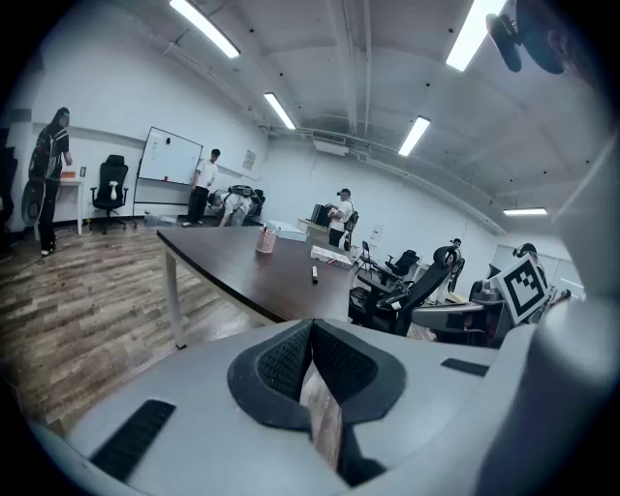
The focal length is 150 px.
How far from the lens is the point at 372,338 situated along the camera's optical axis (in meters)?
0.074

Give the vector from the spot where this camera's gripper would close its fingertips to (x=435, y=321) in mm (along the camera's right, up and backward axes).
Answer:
(156, -44, -36)

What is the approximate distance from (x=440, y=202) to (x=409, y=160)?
1.551 metres

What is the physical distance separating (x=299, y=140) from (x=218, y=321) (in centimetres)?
541.9

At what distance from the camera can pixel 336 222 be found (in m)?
2.779

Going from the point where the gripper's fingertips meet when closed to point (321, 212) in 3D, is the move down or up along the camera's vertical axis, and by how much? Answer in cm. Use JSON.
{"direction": "up", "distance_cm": 94.4}

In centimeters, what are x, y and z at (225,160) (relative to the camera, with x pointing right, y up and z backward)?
(-233.4, 236.9, -330.4)

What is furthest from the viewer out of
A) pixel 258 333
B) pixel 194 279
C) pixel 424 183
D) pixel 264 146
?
pixel 264 146

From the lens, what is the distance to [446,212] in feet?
10.979

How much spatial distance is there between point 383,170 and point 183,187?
5204 millimetres

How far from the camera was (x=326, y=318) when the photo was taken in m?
0.378

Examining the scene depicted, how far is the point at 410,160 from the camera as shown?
3.233 meters

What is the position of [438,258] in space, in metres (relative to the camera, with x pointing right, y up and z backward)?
(0.971, -0.084, -0.910)

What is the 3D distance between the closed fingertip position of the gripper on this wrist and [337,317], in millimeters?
331

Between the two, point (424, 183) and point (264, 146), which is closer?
point (424, 183)

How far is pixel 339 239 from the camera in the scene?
2836 mm

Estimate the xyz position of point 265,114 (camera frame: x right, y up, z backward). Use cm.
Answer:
(-126.6, 372.3, -317.4)

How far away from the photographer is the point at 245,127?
3.337 m

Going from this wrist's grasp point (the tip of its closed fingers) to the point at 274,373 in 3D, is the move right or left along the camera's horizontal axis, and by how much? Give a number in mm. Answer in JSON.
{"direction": "left", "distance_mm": 28}

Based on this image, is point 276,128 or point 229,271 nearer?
point 229,271

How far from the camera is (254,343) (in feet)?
0.227

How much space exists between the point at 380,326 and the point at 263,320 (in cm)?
93.6

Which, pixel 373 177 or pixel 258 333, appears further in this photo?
pixel 373 177

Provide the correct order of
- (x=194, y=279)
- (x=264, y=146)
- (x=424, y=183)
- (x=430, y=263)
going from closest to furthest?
1. (x=194, y=279)
2. (x=424, y=183)
3. (x=430, y=263)
4. (x=264, y=146)

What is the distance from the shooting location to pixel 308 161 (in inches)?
172.08

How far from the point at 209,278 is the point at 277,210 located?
4675 millimetres

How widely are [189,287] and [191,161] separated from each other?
114.17 inches
